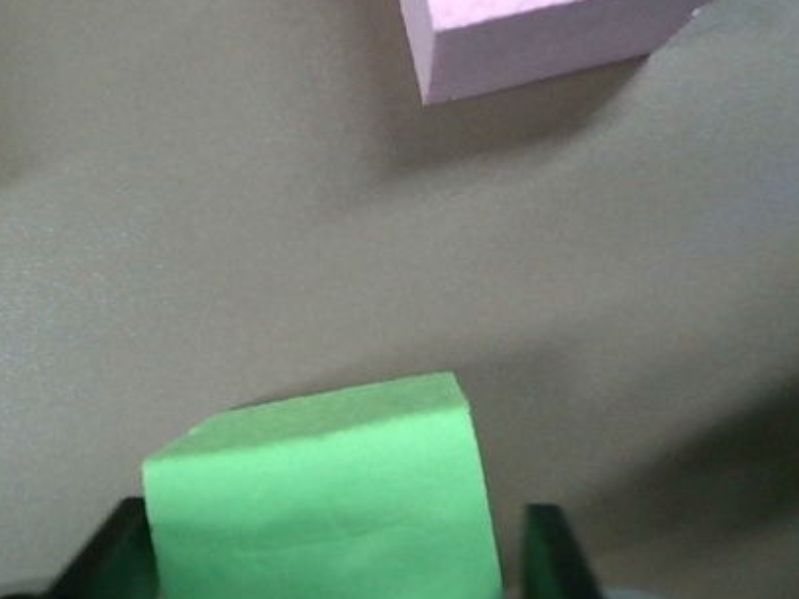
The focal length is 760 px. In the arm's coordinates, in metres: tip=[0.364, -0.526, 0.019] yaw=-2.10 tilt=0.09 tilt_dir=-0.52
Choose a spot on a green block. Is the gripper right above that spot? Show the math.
Green block: at (328, 566)
Spot straight below the gripper: (340, 554)
Gap right in the image ≈ 0.000 m
Gap up in the image ≈ 0.009 m
Image right, in the arm's axes = (cos(yaw), sin(yaw)) = (cos(-2.10), sin(-2.10)) = (-0.505, -0.863)
Image up, in the arm's axes = (-sin(yaw), cos(yaw)) = (0.863, -0.505)
Move = gap right * image right + gap up * image up = 0.000 * (-0.505, -0.863) + 0.009 * (0.863, -0.505) = (0.008, -0.005) m
New position = tip + move = (0.364, -0.526) + (0.008, -0.005) = (0.372, -0.531) m
Length of the move = sqrt(0.008^2 + (-0.005)^2) = 0.009 m
Lined up (within 0.02 m)? 0.009 < 0.02, so yes
